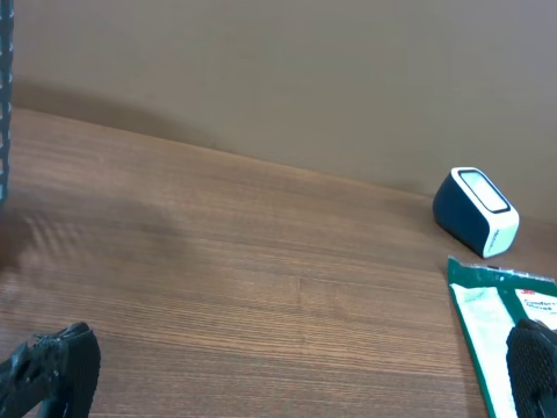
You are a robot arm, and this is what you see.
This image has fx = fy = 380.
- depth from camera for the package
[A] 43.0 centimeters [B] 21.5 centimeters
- A
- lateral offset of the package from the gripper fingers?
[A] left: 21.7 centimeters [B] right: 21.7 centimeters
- B
